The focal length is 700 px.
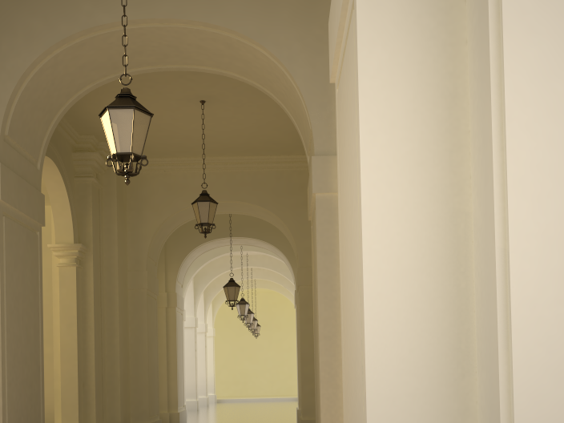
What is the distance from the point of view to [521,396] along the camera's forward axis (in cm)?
296

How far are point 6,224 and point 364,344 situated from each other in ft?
20.1

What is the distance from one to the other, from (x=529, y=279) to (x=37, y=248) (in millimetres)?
7579

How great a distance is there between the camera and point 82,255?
14749mm

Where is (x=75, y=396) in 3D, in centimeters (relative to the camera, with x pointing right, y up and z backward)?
(-421, -370, -1388)

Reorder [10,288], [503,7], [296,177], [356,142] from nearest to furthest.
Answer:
[503,7]
[356,142]
[10,288]
[296,177]

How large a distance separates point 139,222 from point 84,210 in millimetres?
1951

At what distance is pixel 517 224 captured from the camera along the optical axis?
3132 mm

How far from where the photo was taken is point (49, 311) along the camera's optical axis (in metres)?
20.9

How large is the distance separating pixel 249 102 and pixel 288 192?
144 inches

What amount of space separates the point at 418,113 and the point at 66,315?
12.0 metres

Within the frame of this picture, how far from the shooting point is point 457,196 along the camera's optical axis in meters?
3.57

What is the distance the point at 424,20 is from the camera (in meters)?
3.77

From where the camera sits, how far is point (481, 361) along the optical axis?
3.30 metres

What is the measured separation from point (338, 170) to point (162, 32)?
4790 mm

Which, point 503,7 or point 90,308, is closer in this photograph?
point 503,7

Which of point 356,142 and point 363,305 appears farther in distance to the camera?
point 356,142

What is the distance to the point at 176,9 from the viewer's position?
8.70m

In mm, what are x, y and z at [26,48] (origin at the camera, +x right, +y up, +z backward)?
(-2921, 1811, -8605)

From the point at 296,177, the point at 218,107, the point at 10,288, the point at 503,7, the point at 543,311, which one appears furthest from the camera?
the point at 296,177

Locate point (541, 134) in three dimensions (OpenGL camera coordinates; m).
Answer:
(1.15, 0.33, -3.22)

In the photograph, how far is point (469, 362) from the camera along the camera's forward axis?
133 inches

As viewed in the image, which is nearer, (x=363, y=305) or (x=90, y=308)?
(x=363, y=305)
